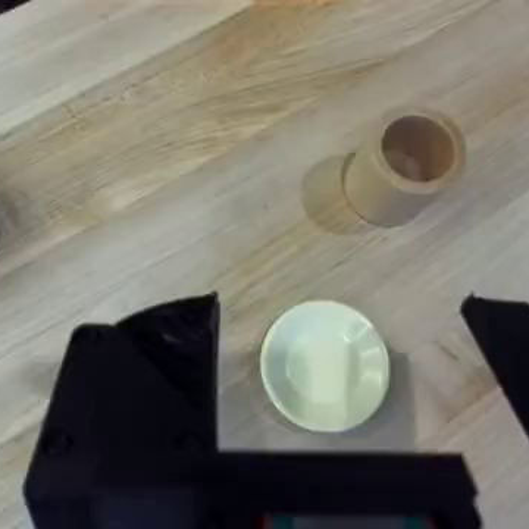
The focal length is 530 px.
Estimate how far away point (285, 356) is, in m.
0.333
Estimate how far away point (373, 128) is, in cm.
32.0
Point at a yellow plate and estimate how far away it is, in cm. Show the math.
Pixel: (325, 357)
Edge pixels: (324, 301), (324, 431)
Size in pixels = 431 - 301 = 130 px
True size ≈ 7.8 cm
Depth = focal length × true size / size in pixels = 530 × 7.8 / 130 = 31.8 cm
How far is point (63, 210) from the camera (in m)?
0.355
